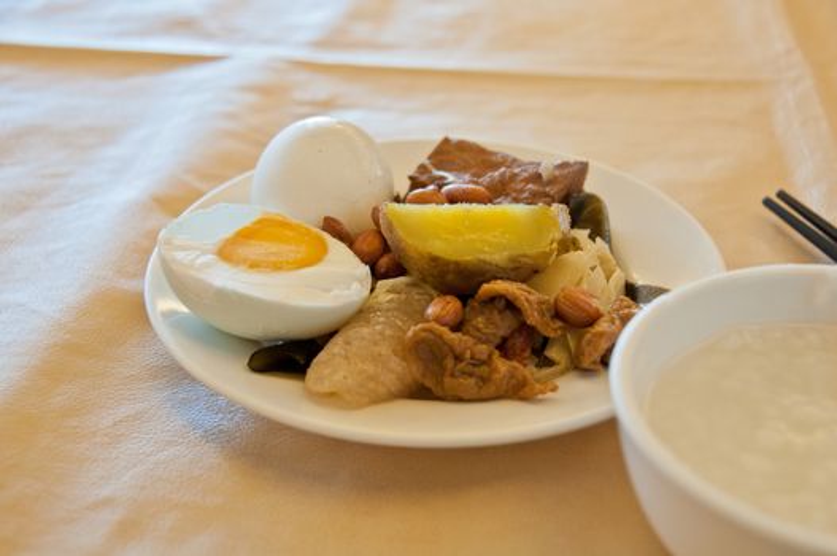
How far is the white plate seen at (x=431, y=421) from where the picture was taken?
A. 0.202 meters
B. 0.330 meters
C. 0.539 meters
B
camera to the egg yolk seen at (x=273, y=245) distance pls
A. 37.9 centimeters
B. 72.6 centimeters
A
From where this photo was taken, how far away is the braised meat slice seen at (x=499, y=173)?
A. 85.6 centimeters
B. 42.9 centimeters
B
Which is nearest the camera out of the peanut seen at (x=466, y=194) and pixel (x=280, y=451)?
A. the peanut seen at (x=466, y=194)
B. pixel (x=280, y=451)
B
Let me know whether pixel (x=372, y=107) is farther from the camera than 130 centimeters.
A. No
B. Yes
A
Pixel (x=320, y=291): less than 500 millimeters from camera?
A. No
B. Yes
B
